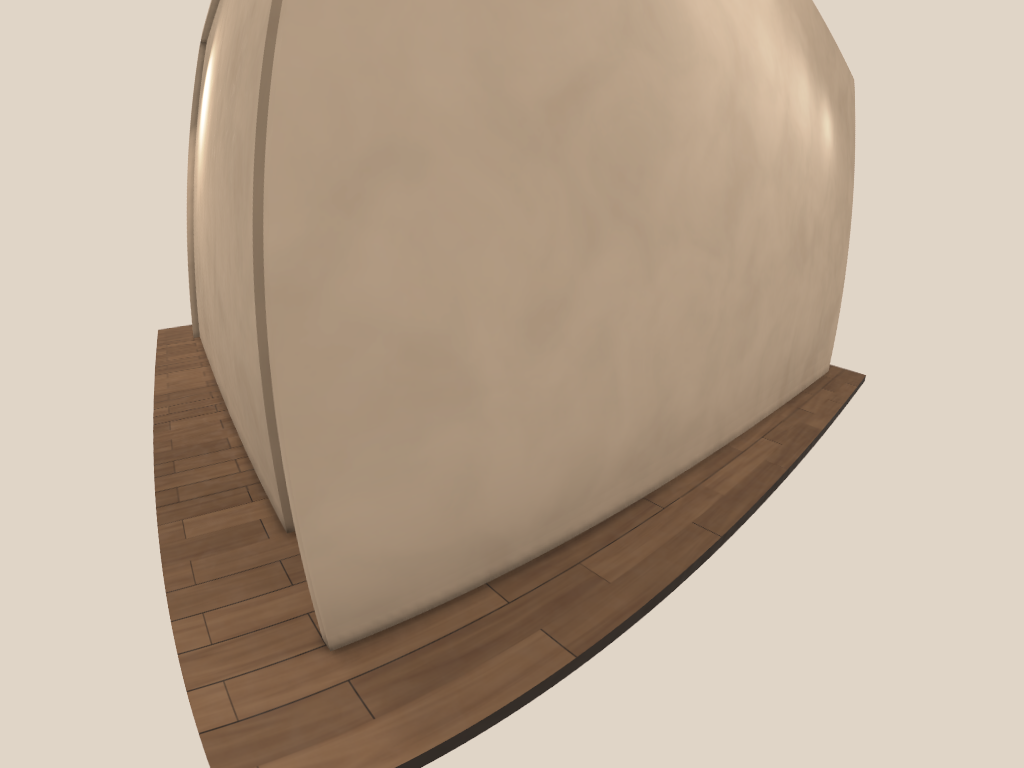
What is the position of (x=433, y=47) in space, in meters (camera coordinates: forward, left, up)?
(0.576, 0.117, 0.502)

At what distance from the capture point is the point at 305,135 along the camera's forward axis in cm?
51.1

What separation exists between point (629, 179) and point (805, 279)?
5.350ft

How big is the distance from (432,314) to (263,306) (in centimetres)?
45.8

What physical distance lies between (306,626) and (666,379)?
3.544 ft

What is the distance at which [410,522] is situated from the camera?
2.644 ft

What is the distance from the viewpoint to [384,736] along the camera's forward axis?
23.55 inches

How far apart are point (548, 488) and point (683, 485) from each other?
63.0 cm

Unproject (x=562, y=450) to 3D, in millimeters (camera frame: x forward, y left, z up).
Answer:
(1035, -112, -147)

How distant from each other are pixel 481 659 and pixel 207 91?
2.866m

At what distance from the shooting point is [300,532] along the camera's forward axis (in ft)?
2.178

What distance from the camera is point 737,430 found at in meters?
1.806

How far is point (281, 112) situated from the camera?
1.572ft

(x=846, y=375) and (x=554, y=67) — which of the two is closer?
(x=554, y=67)

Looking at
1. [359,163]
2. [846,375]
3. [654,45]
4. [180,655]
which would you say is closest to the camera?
[359,163]

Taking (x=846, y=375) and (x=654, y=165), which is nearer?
(x=654, y=165)

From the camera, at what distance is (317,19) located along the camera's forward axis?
45.7cm

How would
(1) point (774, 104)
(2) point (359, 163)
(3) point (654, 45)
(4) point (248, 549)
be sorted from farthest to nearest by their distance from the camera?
(1) point (774, 104), (4) point (248, 549), (3) point (654, 45), (2) point (359, 163)

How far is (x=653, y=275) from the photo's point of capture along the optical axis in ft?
3.570

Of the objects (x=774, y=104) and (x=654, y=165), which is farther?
(x=774, y=104)

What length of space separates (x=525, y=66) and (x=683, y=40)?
59.5 centimetres

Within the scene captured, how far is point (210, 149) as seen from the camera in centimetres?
159.1

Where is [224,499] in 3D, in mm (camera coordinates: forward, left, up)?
(1184, 842, -338)
